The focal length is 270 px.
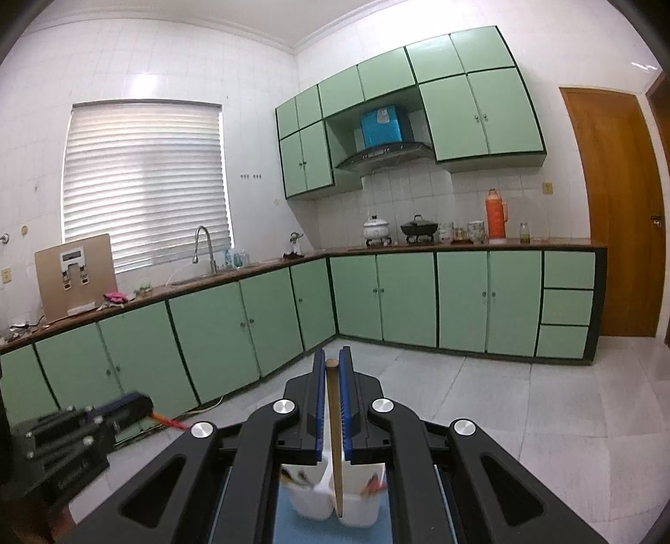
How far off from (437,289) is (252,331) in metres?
1.28

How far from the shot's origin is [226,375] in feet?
4.95

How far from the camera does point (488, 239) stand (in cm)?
155.4

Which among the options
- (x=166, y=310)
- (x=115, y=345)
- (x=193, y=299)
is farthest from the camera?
(x=193, y=299)

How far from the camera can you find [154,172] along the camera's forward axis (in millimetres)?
1600

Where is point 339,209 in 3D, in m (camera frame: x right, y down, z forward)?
(0.050, -0.680, 2.812)

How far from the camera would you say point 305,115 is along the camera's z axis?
7.379 feet

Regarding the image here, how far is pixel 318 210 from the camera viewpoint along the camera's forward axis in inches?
117.92

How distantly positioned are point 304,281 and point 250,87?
2.17 meters

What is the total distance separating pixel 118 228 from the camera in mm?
1403

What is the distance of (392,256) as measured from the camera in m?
1.91

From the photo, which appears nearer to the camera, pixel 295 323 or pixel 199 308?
pixel 199 308

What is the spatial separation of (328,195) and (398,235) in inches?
34.90

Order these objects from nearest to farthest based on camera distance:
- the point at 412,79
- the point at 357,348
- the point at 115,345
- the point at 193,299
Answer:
the point at 115,345 < the point at 193,299 < the point at 412,79 < the point at 357,348

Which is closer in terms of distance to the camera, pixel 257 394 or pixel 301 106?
pixel 257 394

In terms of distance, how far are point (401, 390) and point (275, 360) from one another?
2.990 feet

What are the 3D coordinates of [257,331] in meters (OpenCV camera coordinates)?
(-0.522, 0.401, 1.704)

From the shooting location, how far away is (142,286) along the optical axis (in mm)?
1449

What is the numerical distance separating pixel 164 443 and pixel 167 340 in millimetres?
611

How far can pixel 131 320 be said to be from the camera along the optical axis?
1.08 meters

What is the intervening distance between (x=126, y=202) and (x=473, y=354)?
2.75m

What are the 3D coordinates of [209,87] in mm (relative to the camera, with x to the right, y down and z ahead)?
(-1181, -1794, 1872)
